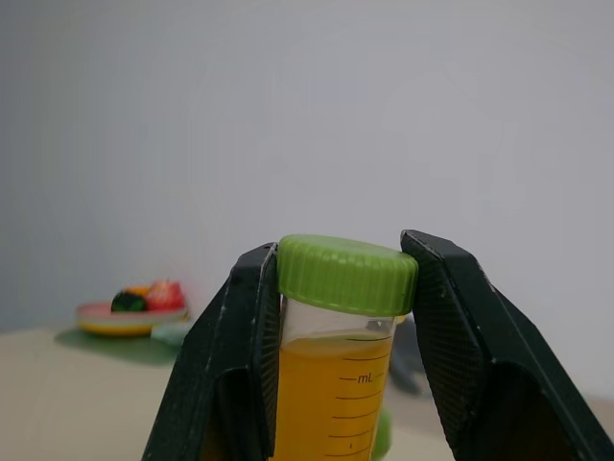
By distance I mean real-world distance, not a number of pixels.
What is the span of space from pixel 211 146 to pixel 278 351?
29.47 inches

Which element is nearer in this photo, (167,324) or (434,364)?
(434,364)

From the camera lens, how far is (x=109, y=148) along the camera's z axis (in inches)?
34.46

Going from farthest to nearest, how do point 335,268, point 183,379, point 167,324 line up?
point 167,324 > point 335,268 > point 183,379

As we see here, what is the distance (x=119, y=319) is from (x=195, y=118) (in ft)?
1.394

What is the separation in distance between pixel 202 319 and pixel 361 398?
0.046m

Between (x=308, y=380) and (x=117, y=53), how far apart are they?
0.981m

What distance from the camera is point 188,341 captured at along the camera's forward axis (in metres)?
0.064

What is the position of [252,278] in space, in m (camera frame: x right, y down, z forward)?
(-0.009, 0.010, 0.074)

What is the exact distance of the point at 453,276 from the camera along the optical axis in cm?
7.1

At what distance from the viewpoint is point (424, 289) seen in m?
0.082

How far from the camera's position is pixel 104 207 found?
2.898 feet

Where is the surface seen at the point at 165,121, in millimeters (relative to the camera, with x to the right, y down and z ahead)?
(-294, -228, 822)

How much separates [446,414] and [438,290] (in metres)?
0.024

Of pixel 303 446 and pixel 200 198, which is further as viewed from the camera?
pixel 200 198

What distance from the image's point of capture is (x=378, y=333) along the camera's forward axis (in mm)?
84

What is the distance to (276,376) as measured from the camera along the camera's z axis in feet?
0.259

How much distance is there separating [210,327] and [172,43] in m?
0.892

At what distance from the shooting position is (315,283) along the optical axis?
0.082m

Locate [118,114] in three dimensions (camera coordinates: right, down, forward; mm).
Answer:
(-418, -256, 866)

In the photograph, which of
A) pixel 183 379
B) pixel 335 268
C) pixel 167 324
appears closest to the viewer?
pixel 183 379

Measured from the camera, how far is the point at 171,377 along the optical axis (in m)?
0.060
